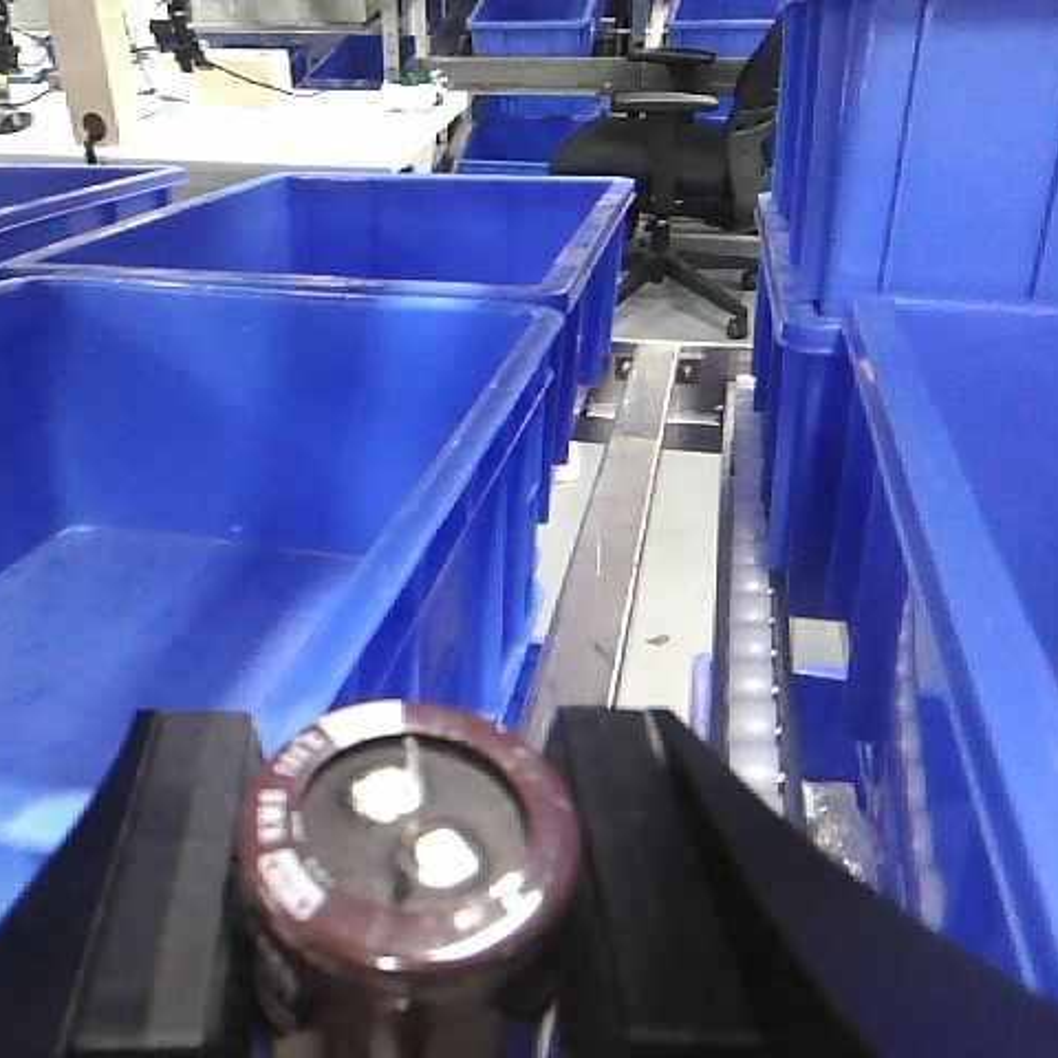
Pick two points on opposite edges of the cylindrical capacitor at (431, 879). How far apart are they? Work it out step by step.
True size ≈ 2.6 cm
Edges: (243, 879), (576, 879)
Size in pixels = 576 - 243 = 333 px
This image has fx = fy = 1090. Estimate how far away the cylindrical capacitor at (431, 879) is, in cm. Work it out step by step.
Depth = focal length * true size / size in pixels = 1090 * 2.6 / 333 = 8.5 cm
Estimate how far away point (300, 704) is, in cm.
23.6
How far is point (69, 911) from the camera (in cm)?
8.0
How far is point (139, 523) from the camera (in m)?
0.661
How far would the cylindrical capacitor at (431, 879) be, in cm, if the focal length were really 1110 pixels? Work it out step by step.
Depth = focal length * true size / size in pixels = 1110 * 2.6 / 333 = 8.7 cm
